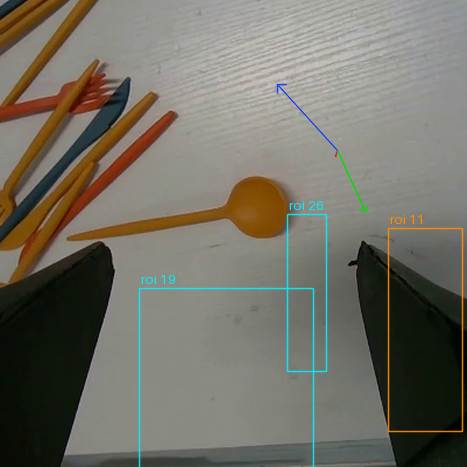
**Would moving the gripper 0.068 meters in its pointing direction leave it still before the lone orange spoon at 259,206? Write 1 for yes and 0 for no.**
1

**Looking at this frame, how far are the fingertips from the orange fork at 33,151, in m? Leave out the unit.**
0.249

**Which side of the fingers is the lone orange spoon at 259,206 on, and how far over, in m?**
0.009 right

